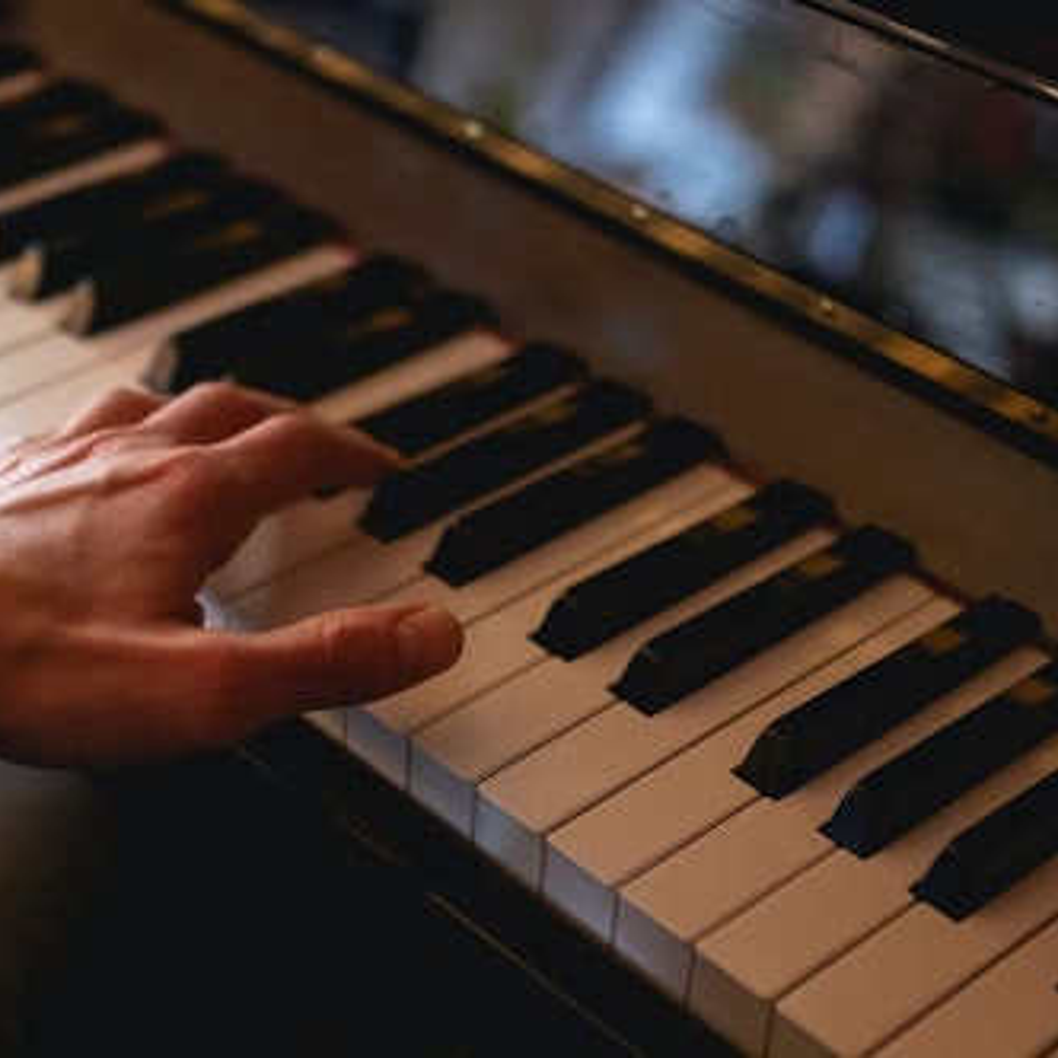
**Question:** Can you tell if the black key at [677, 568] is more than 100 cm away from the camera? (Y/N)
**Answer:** N

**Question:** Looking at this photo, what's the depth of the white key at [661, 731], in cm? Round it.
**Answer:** 81

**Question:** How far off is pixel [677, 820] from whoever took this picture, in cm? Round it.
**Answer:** 79

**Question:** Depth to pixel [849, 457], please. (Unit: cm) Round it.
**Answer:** 89

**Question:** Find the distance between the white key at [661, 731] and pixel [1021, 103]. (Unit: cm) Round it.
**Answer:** 18

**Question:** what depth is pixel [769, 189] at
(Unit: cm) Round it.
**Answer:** 89

